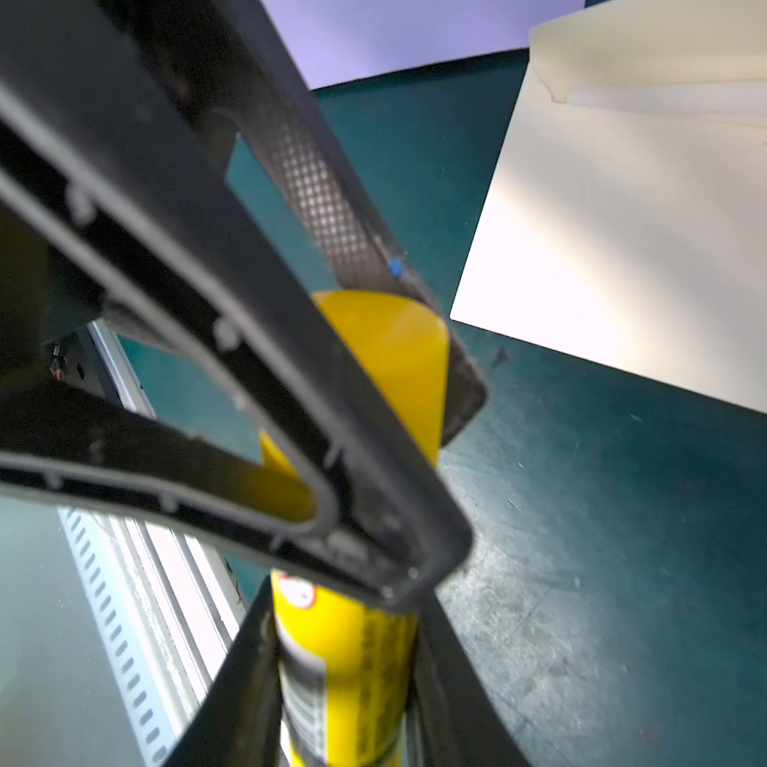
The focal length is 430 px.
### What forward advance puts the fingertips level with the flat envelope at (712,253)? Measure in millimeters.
94 millimeters.

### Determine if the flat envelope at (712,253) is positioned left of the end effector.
Nope.

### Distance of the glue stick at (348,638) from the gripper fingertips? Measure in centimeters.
2.7 centimeters.

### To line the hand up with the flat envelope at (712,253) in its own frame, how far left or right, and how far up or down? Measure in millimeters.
133 millimeters right, 50 millimeters up.

